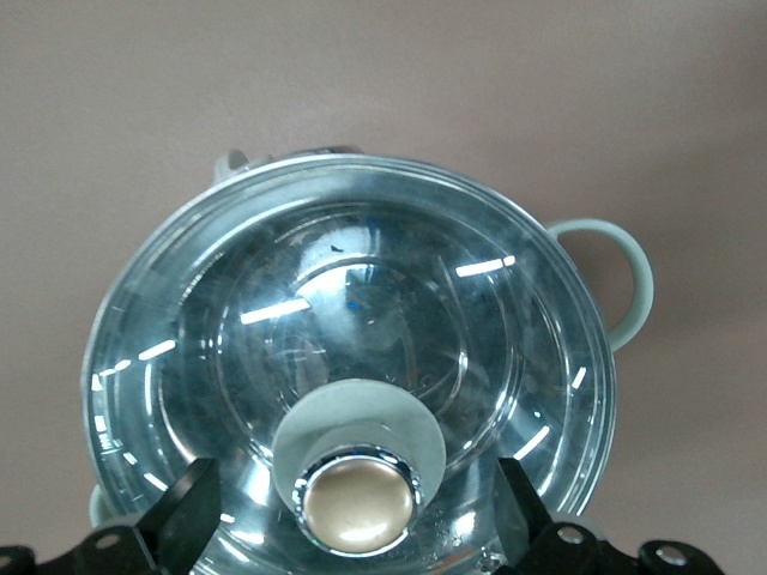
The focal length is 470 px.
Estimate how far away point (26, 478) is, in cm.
36.2
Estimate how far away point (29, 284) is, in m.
0.331
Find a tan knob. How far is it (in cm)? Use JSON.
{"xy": [356, 508], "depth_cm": 15.8}
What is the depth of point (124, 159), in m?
0.315
